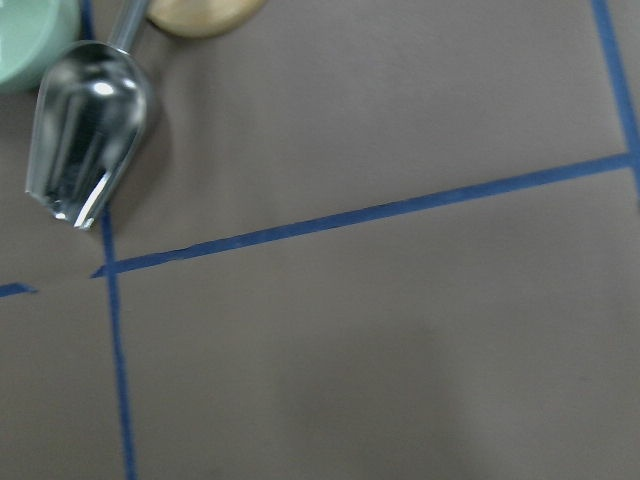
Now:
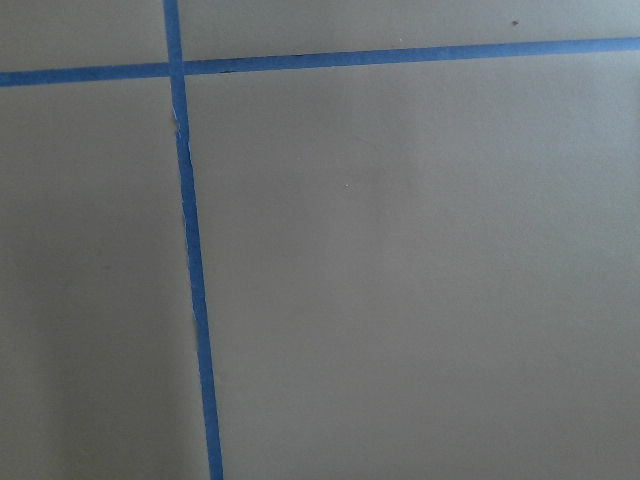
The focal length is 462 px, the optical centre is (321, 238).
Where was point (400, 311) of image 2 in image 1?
out of view
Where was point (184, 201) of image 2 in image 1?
out of view
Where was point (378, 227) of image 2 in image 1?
out of view
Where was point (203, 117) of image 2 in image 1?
out of view
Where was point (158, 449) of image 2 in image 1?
out of view
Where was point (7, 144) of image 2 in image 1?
[462, 256]
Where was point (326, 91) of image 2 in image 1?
out of view
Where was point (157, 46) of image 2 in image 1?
[607, 140]
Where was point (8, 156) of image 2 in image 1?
[464, 268]
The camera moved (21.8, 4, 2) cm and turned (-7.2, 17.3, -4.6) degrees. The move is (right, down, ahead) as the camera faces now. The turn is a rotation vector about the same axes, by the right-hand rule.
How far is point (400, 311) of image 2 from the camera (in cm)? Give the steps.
In image 1: out of view, so can't triangulate
Estimated depth ≈ 35.8 cm
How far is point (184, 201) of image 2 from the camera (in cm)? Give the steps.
In image 1: out of view, so can't triangulate
Estimated depth ≈ 33.8 cm
